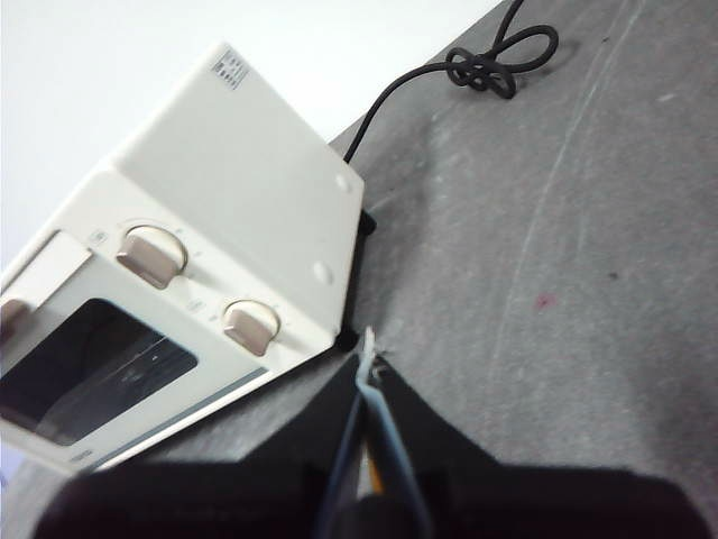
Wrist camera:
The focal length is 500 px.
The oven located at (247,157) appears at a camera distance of 0.35 meters.
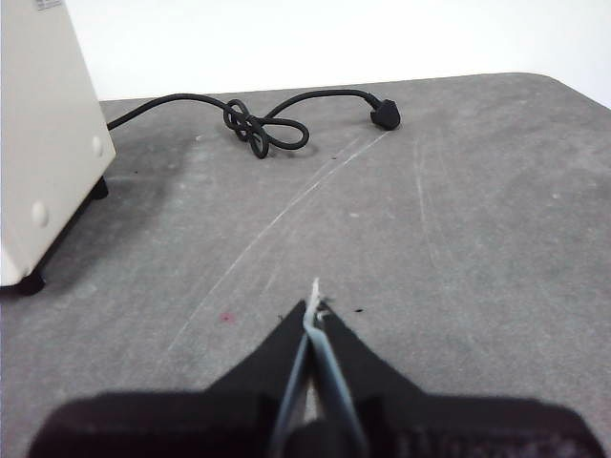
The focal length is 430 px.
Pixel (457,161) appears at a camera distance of 0.46 meters.
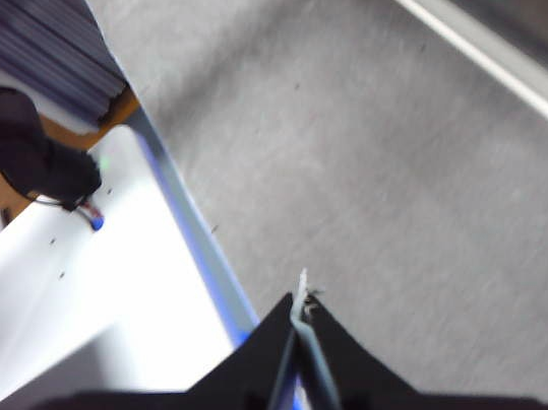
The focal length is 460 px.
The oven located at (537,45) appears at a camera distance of 0.25 meters.
